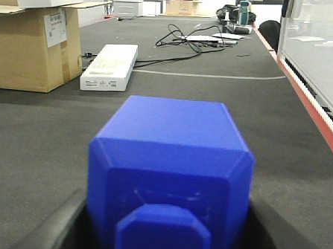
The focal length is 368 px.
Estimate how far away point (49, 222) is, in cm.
10.0
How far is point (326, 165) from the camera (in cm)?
71.3
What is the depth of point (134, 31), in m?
2.453
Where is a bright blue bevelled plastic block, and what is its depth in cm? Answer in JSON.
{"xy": [171, 174], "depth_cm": 9.3}
